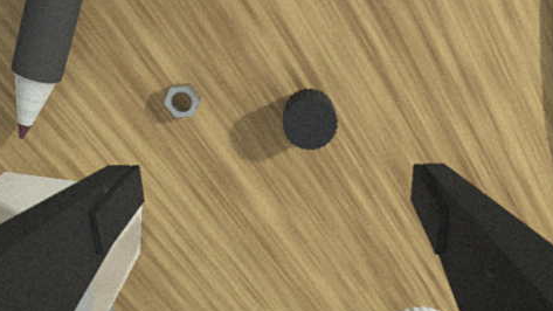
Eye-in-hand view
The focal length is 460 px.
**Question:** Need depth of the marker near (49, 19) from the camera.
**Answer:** Roughly 17.2 cm.

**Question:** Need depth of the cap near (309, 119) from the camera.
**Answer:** Roughly 18.6 cm.

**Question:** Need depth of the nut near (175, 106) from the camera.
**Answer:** Roughly 19.8 cm.

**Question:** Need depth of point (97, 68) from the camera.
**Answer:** Roughly 19.7 cm.

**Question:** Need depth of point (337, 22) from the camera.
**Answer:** Roughly 18.6 cm.

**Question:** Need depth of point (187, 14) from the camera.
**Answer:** Roughly 18.7 cm.

